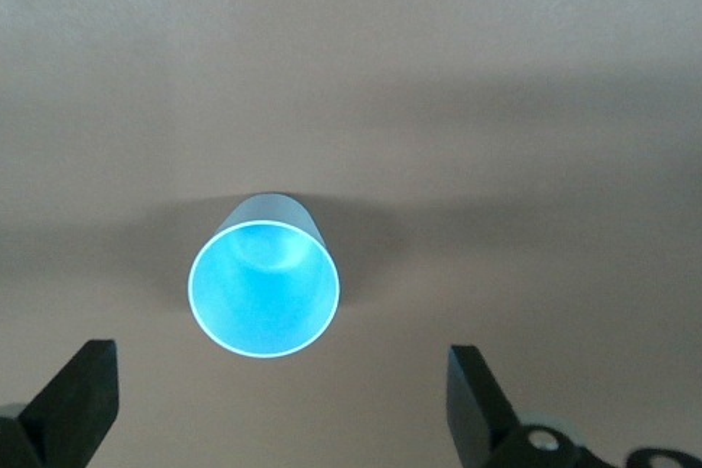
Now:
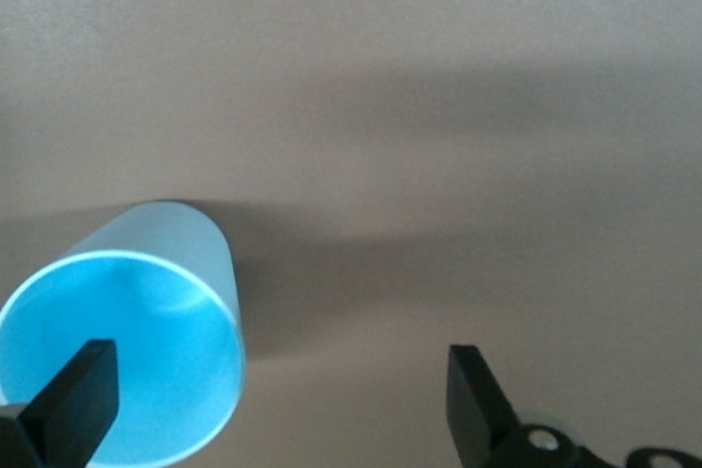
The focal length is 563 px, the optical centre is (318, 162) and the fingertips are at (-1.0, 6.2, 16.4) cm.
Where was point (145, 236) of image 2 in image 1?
[270, 211]
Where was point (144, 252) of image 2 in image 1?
[275, 220]
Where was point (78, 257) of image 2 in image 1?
[234, 227]
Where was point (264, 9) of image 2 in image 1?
[342, 31]
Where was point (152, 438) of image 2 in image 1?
[275, 339]
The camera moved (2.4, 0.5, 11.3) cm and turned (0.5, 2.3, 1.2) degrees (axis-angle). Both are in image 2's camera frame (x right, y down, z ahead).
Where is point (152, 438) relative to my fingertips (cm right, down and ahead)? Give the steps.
Match in image 1: (275, 339)
Lens distortion: small
Without the rotation = (275, 339) rotated by (-0.5, -2.3, -1.2) degrees = (256, 346)
Parallax in x = 256 - 152 = 104 px
Pixels from centre = 256 - 318 = -62 px
Depth = (focal length * move right - pixels from centre * move ahead) / parallax = (563 * 2.4 - (-62) * 11.3) / 104 = (1351.2 - (-700.6)) / 104 = 2051.8 / 104 = 19.7 cm
Right of the camera = (x - centre x) * depth / focal length = (152 - 318) * 19.7 / 563 = -5.8 cm
Down from the camera = (y - centre y) * depth / focal length = (438 - 162) * 19.7 / 563 = 9.7 cm
Offset = (right, down, depth) - fingertips = (-5.8, 9.7, 19.7) - (-1.0, 6.2, 16.4) = (-4.8, 3.5, 3.3) cm
Between the fingers? no
